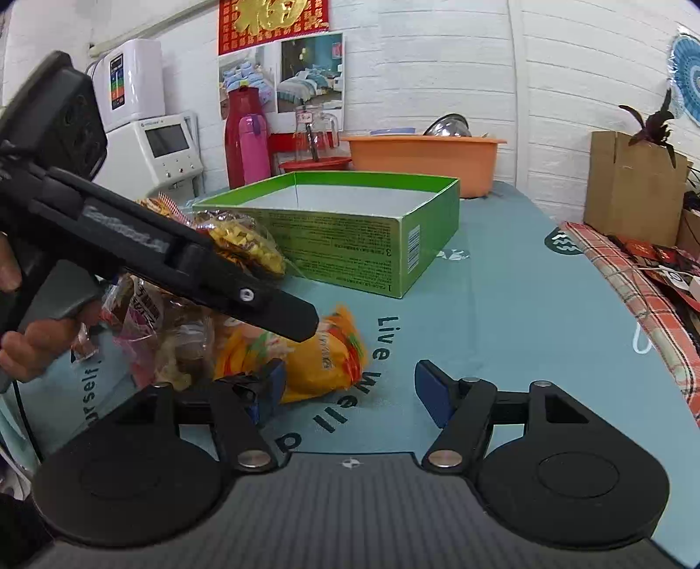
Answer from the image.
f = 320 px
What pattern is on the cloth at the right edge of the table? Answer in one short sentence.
The cloth has a red plaid pattern.

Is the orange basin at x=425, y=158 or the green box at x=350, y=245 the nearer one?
the green box

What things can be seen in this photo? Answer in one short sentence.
There are snack packets, an open box, a plastic basin, flasks, a glass jug, a cardboard box and a white device with a screen.

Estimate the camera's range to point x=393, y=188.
43.3 cm

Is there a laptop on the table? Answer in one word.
No

